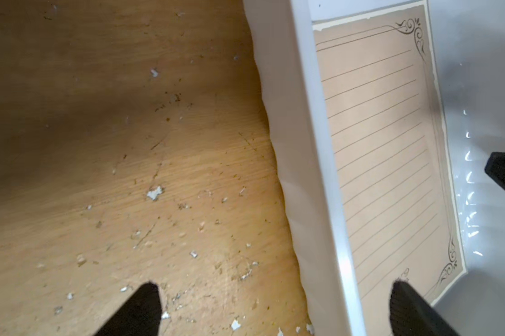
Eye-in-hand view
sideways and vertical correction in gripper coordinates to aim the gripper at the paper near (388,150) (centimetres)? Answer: 9.5 right; 3.7 down
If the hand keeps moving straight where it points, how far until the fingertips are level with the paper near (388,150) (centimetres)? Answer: 14.3
